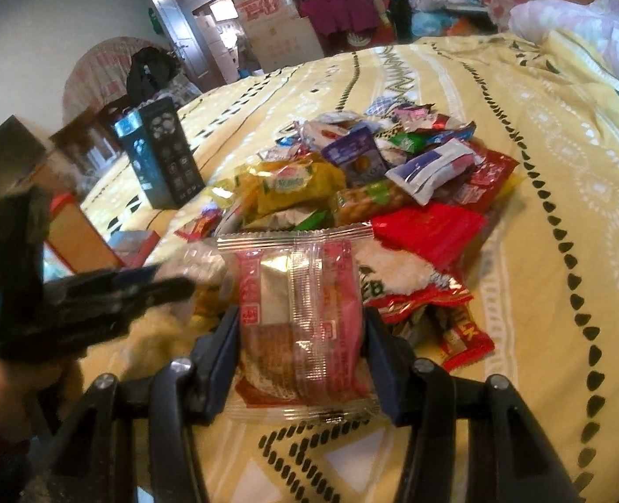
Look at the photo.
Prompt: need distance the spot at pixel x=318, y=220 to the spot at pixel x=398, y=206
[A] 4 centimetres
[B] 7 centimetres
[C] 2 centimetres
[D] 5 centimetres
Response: B

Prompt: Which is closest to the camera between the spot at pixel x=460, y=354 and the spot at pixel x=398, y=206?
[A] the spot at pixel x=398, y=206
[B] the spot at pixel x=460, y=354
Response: B

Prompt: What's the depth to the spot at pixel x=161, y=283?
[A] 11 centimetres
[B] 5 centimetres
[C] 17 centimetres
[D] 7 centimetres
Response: C

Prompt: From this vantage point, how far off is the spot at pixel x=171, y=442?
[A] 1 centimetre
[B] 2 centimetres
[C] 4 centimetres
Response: C

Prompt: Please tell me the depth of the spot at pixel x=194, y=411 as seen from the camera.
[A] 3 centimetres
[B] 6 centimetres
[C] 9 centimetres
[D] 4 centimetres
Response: B

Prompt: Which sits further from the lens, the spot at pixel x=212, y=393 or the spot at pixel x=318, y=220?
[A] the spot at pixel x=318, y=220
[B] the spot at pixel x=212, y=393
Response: A

